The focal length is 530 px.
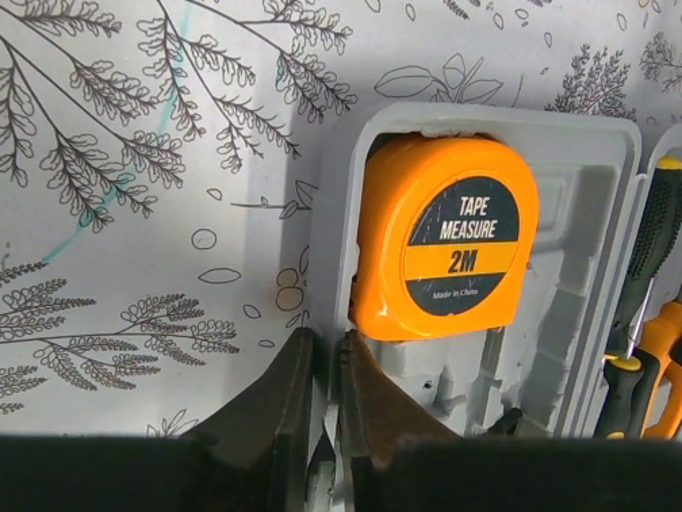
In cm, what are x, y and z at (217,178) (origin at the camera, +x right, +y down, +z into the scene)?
(-3.0, -1.9, 12.9)

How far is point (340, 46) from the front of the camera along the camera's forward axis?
136 millimetres

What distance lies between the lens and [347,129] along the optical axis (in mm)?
128

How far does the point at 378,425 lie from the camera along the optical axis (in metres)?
0.080

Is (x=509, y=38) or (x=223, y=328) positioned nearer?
(x=223, y=328)

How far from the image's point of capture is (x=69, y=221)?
0.374ft

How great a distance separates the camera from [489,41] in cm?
16.2

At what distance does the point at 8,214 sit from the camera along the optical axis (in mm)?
107

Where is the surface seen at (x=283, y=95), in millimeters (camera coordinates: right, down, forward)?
(-14, -40, 132)

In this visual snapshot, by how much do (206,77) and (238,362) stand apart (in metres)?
0.076

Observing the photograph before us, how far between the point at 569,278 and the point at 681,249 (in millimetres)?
69

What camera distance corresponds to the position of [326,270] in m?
0.136

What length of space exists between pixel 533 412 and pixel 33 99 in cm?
20.7

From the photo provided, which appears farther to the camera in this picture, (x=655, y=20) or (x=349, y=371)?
(x=655, y=20)

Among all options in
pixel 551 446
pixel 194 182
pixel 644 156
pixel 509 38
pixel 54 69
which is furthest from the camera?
pixel 644 156

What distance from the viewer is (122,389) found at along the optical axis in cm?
13.2

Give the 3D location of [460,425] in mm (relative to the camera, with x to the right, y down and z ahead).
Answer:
(45, 64, 196)

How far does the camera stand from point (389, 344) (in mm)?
162

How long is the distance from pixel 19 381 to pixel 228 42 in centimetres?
9.1

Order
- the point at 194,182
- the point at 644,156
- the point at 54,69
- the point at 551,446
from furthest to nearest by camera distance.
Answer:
the point at 644,156 → the point at 194,182 → the point at 54,69 → the point at 551,446

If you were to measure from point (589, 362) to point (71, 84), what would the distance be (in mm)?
201

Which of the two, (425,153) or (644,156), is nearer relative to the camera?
(425,153)

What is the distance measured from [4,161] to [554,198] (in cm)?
16.8
